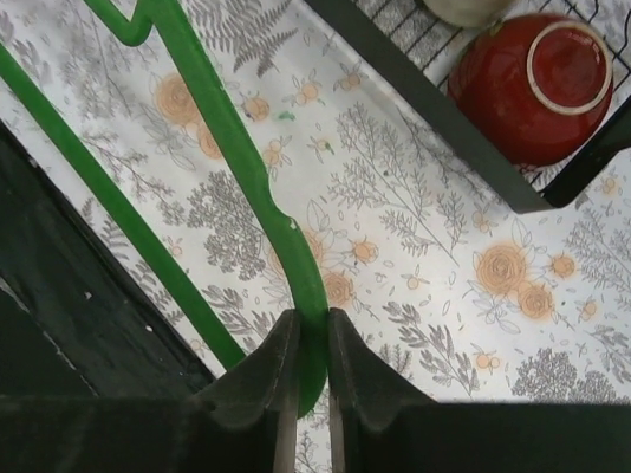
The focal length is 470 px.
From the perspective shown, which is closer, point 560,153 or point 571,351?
point 560,153

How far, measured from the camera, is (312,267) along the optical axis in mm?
143

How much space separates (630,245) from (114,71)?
44.9 centimetres

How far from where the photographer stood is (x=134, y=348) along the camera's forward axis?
35.0 cm

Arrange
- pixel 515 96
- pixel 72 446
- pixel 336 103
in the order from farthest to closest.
pixel 336 103 → pixel 515 96 → pixel 72 446

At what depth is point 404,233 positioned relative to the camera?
14.81 inches

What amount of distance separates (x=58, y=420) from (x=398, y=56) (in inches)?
12.73

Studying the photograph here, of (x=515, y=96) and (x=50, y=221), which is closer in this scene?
(x=515, y=96)

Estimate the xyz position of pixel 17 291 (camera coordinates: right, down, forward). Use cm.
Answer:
(-22.1, 4.1, 34.1)

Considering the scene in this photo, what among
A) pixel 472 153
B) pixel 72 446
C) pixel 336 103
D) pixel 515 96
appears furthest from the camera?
pixel 336 103

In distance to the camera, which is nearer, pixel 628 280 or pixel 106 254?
pixel 106 254

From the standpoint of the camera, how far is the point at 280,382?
0.091 m

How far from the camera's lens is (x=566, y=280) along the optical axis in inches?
15.39

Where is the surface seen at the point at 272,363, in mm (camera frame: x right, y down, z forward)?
(-9, 28, 99)

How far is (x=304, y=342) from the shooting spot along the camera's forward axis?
0.142 m

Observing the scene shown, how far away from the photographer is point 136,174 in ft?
1.161

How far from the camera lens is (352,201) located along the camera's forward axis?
372mm

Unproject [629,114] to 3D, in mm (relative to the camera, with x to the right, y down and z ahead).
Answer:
(240, -94, 355)

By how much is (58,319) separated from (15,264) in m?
0.051

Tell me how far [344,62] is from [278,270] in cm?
17.3

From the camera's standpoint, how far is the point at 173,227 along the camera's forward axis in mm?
355

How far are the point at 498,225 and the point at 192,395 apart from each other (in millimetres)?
354

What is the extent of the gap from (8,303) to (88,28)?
213mm
